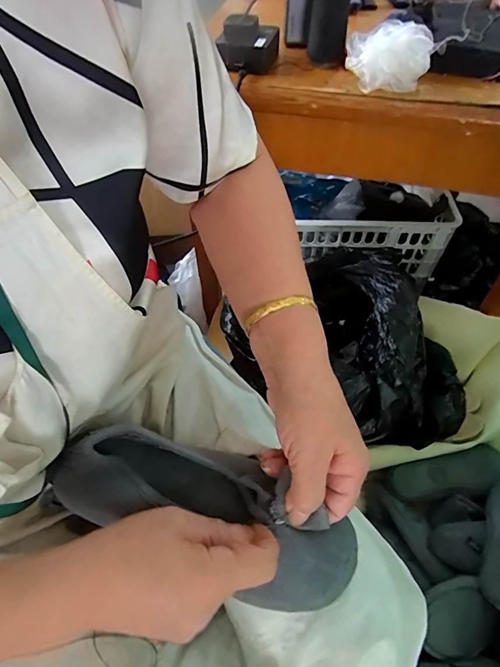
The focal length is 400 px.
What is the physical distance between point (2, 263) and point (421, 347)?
63.7 centimetres

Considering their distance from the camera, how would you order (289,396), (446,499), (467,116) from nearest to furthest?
(289,396)
(467,116)
(446,499)

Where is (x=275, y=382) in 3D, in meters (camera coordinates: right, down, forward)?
(0.019, 0.037, 0.296)

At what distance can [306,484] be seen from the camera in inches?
10.27

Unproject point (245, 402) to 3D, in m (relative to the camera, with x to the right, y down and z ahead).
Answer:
(-0.004, 0.068, 0.399)

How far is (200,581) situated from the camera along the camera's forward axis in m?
0.23

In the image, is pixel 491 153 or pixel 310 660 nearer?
pixel 310 660

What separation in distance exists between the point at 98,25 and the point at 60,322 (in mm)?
144

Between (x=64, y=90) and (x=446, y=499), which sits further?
(x=446, y=499)

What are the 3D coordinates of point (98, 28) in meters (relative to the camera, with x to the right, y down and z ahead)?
(-0.066, -0.134, 0.175)

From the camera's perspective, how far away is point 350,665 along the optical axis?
27.2cm

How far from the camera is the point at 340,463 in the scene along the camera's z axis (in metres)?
0.27

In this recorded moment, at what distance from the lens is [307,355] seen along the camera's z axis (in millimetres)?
281

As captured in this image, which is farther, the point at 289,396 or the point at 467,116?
the point at 467,116

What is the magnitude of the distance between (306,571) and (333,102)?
511 mm

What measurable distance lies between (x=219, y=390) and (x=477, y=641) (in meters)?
0.56

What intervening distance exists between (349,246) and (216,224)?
584 mm

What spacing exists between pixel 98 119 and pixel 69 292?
0.296 feet

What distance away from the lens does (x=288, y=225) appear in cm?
31.9

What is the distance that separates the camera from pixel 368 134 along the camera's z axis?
1.713 ft

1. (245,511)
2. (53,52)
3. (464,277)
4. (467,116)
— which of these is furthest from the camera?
(464,277)

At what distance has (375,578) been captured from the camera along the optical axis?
308 mm

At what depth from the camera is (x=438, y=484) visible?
71.3 cm
